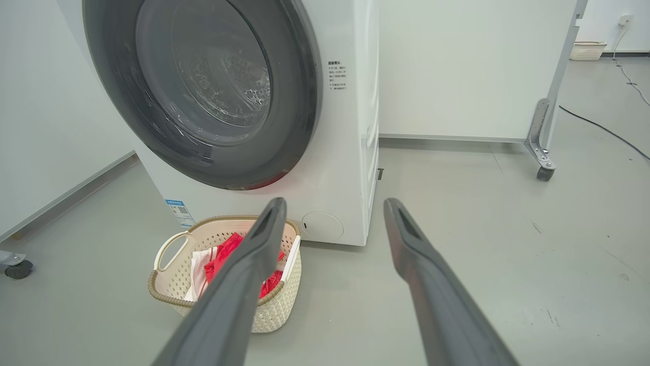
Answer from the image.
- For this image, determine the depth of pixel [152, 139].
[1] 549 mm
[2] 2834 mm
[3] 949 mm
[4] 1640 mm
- [1]
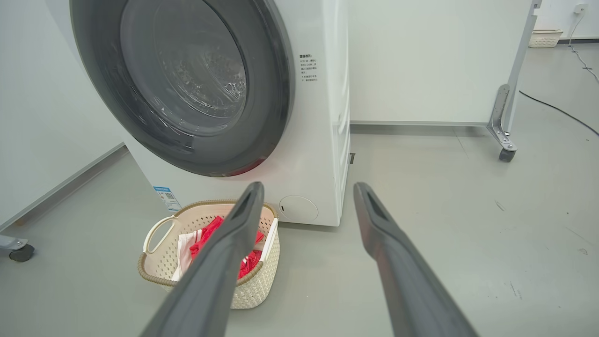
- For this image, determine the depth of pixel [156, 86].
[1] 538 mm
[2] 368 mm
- [1]
